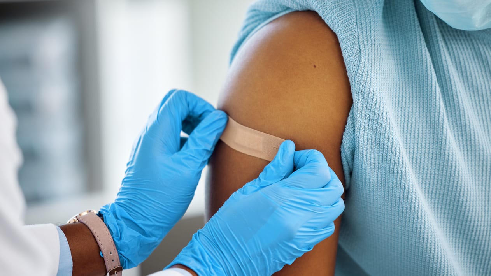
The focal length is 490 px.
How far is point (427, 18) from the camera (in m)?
0.407
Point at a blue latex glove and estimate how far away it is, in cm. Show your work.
Pixel: (161, 174)
Edge pixels: (121, 264), (200, 97)
Span in the image = √((200 - 121)² + (264 - 97)²) = 185 px
Physical span ≈ 17.8 cm
Distance = focal length × physical span / span in the image = 490 × 17.8 / 185 = 47.1 cm
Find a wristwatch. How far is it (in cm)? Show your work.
Pixel: (101, 239)
Edge pixels: (84, 211), (121, 274)
Span in the image = √((121 - 84)² + (274 - 211)²) = 73 px
Physical span ≈ 6.8 cm
Distance = focal length × physical span / span in the image = 490 × 6.8 / 73 = 45.6 cm
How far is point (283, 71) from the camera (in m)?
0.399
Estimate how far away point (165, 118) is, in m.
0.479
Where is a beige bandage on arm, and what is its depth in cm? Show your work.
Pixel: (250, 141)
Edge pixels: (223, 131), (277, 150)
Span in the image = √((277 - 223)² + (150 - 131)²) = 57 px
Physical span ≈ 4.8 cm
Distance = focal length × physical span / span in the image = 490 × 4.8 / 57 = 41.3 cm
